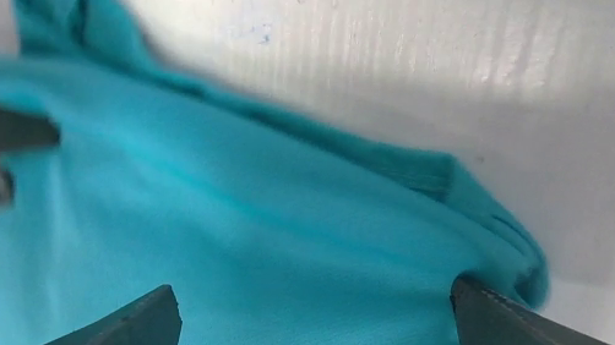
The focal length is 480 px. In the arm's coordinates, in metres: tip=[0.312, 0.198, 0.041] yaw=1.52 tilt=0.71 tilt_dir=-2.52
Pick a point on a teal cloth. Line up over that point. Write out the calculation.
Teal cloth: pixel (310, 245)
Going straight down, the gripper lands at: (350, 266)
Offset right in the picture ≈ -0.015 m
Offset up in the picture ≈ 0.005 m
Picture right, in the arm's axes = (cos(yaw), sin(yaw)) = (cos(1.52), sin(1.52)) = (0.051, 0.999)
Picture up, in the arm's axes = (-sin(yaw), cos(yaw)) = (-0.999, 0.051)
Move = offset right × picture right + offset up × picture up = -0.015 × (0.051, 0.999) + 0.005 × (-0.999, 0.051) = (-0.006, -0.015) m
New position = tip + move = (0.312, 0.198) + (-0.006, -0.015) = (0.306, 0.183) m
Length of the move = √((-0.006)² + (-0.015)²) = 0.016 m
Lined up already (within 0.02 m)? 0.016 < 0.02, so yes
